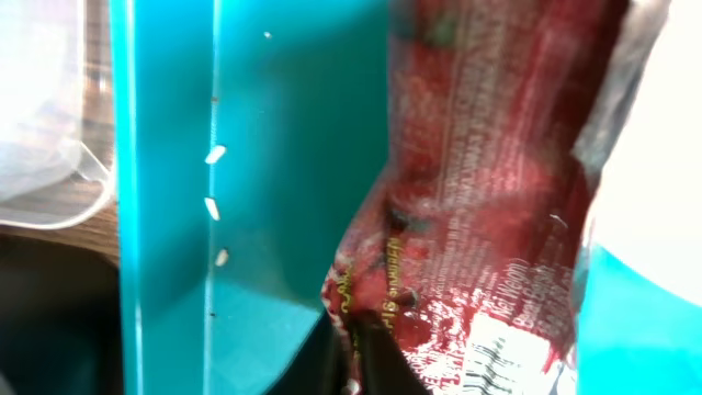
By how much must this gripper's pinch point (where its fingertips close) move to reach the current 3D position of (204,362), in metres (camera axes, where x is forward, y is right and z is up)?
(0.015, -0.045, -0.017)

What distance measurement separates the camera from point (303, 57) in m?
0.086

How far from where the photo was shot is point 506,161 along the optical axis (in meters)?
0.082

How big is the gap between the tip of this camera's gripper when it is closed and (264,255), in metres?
0.030

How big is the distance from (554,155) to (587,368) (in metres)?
0.067

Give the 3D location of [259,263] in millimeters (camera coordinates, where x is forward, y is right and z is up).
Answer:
(101, -26, -18)

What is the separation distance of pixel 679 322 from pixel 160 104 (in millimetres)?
147

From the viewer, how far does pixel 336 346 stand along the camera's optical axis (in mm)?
71

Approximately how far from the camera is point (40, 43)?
3.30 inches

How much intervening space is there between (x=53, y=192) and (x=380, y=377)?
0.305 ft

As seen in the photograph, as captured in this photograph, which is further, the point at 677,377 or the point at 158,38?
the point at 677,377

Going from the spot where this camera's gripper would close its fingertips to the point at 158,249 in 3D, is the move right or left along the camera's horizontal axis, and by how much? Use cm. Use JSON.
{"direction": "left", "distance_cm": 4.8}

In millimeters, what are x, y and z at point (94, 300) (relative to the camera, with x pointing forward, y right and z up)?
(95, -69, -27)

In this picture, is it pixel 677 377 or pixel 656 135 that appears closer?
pixel 656 135

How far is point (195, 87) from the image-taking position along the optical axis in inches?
3.38

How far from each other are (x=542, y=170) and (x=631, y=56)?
0.092ft

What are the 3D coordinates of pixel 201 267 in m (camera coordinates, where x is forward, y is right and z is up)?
(0.100, -0.043, -0.019)

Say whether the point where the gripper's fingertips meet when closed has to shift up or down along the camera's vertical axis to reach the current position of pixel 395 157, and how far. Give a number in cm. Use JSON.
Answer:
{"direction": "up", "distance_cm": 4.4}

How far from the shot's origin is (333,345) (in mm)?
71

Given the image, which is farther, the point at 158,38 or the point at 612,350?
the point at 612,350

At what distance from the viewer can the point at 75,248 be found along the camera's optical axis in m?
0.103

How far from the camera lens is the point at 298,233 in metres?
0.098

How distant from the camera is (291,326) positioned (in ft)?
0.345

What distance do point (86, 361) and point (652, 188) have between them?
0.458 ft
